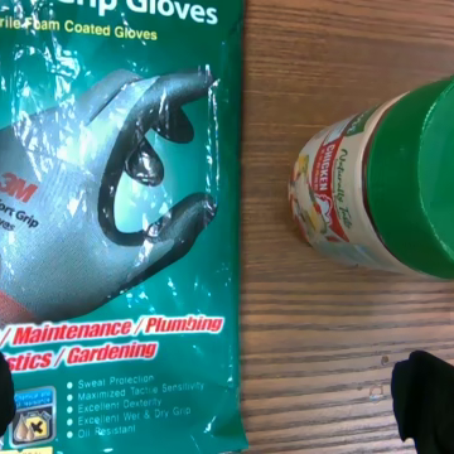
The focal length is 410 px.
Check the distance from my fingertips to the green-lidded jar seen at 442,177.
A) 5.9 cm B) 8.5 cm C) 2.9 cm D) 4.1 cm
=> B
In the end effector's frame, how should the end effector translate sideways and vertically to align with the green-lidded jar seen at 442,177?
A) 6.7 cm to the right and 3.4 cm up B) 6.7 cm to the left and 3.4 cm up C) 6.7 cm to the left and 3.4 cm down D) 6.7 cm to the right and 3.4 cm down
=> A
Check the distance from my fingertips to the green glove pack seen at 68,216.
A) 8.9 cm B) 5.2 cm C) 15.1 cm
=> A
